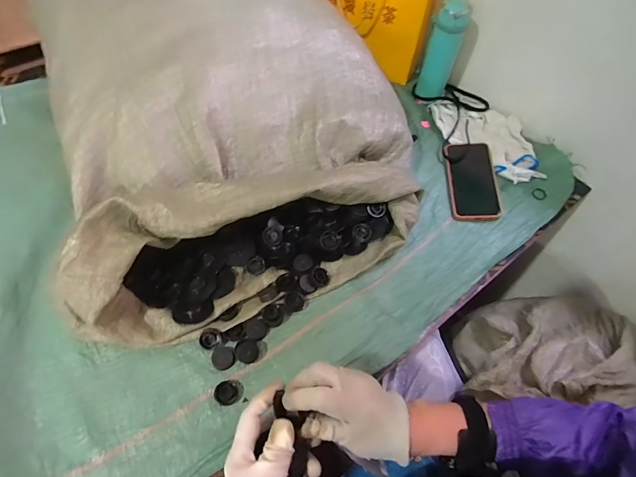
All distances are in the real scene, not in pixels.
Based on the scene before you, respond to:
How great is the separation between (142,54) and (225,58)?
10.6 cm

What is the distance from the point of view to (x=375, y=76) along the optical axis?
59.3 centimetres

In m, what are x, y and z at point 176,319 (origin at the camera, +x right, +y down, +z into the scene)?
(-0.180, 0.103, 0.472)

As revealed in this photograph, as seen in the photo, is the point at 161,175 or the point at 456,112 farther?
the point at 456,112

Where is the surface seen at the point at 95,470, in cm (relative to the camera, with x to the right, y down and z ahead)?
(-24.0, 25.0, 39.9)

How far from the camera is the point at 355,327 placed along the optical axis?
0.492 metres

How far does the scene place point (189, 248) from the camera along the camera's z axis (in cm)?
52.6

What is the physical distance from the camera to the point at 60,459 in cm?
40.5

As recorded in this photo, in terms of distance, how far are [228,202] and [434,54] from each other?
19.80 inches

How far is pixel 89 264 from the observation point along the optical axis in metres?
0.416

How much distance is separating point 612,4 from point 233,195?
0.549 meters

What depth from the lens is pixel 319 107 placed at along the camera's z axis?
54.6 cm

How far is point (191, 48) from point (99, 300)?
0.343 m

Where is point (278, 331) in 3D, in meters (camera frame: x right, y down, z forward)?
(-0.053, 0.125, 0.501)

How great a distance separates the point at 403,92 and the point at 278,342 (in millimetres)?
565

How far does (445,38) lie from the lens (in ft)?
2.163

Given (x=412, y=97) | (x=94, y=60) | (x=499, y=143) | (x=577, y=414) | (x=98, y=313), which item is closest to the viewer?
(x=577, y=414)

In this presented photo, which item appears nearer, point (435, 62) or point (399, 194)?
point (399, 194)

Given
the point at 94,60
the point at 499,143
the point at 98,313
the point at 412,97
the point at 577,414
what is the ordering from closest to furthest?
1. the point at 577,414
2. the point at 98,313
3. the point at 94,60
4. the point at 499,143
5. the point at 412,97

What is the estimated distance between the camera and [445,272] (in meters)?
0.540

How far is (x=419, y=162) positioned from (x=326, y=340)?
14.83 inches

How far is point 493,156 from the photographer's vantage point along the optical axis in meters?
0.661

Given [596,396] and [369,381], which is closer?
[369,381]
